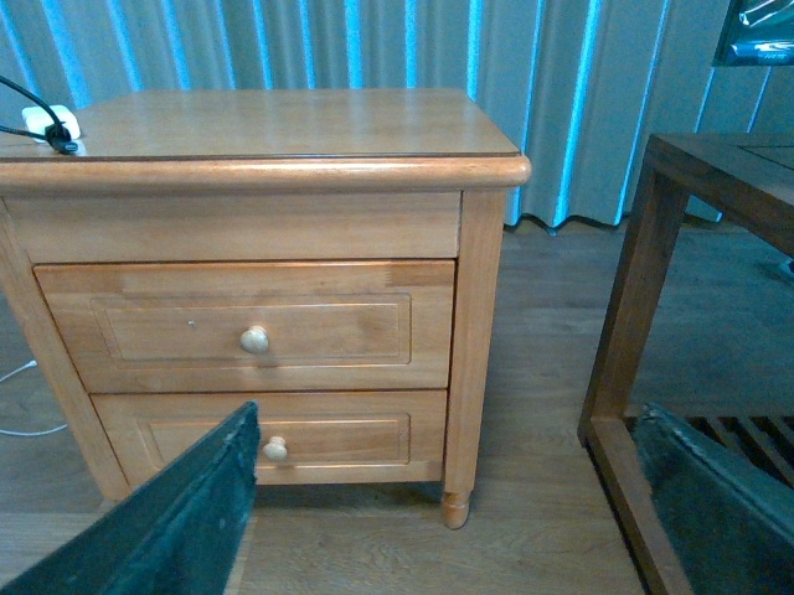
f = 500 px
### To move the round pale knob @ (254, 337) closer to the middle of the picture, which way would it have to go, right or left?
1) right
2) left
1

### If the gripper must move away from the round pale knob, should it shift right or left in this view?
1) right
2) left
1

